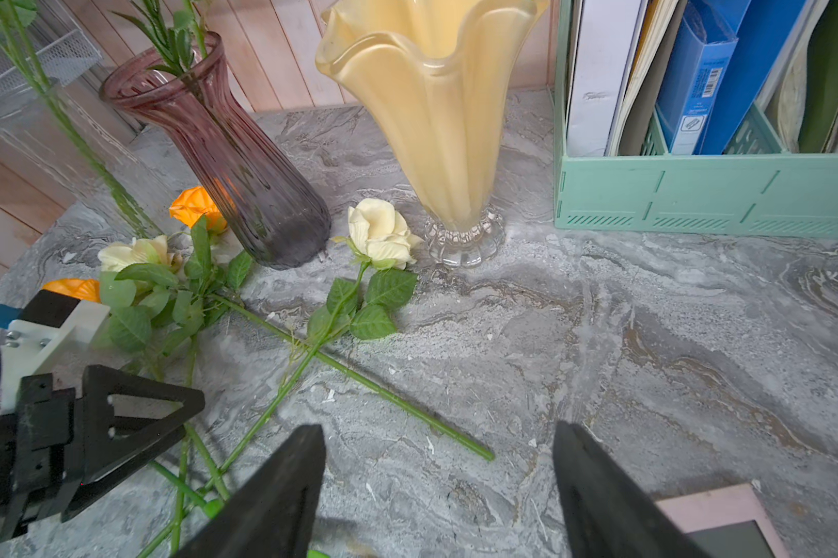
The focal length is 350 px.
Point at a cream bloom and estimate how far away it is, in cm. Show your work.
Location: (383, 239)
Edge pixels: (356, 206), (405, 265)
Apparent size = sqrt((405 - 356)^2 + (265 - 206)^2) = 77 px
Physical size ≈ 7.8 cm
Depth = focal length * physical size / apparent size = 350 * 7.8 / 77 = 35.5 cm
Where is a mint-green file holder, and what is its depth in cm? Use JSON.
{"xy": [745, 204], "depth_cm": 30.3}
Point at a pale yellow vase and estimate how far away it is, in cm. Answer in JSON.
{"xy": [428, 28], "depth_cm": 27.2}
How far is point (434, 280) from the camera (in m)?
0.37
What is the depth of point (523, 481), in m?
0.26
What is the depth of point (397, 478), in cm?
27.2
